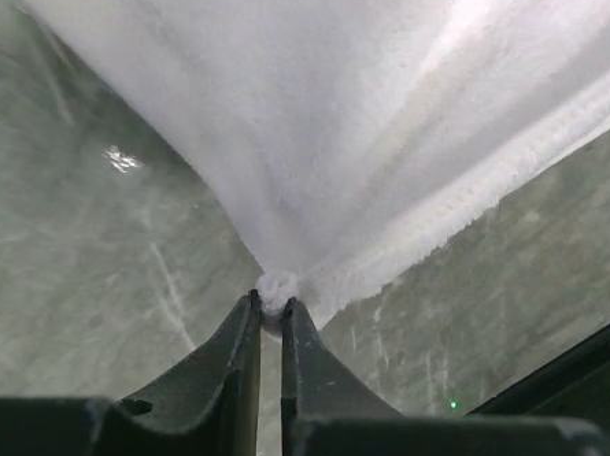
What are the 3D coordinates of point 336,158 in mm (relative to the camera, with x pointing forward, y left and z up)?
(185, -11, 24)

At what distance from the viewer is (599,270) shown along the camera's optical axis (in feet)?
0.86

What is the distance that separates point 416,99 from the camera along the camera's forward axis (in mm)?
182

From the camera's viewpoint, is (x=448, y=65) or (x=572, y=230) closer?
(x=448, y=65)

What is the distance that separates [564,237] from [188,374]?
20.6 cm

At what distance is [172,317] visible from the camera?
20.9cm

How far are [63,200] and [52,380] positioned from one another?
0.272 feet

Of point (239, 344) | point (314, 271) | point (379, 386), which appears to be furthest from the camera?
point (379, 386)

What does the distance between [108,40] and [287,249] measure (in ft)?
0.28

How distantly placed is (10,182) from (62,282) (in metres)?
0.04

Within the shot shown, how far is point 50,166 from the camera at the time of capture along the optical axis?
0.17 meters

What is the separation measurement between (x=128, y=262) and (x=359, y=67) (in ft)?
0.34

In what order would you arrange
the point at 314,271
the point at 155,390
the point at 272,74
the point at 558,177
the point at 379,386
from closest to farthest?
the point at 155,390, the point at 272,74, the point at 314,271, the point at 558,177, the point at 379,386

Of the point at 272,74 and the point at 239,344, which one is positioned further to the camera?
the point at 272,74

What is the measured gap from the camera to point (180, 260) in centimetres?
19.7

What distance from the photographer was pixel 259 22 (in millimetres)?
159

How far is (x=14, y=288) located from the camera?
185mm

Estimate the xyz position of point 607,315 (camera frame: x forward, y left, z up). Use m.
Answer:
(0.284, -0.161, -0.047)

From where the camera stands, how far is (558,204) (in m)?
0.23

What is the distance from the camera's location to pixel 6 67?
0.489 ft

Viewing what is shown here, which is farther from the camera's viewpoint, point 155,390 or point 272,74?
point 272,74

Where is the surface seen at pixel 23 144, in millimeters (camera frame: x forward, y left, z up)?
(161, 85, 25)

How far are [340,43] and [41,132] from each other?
0.10 m
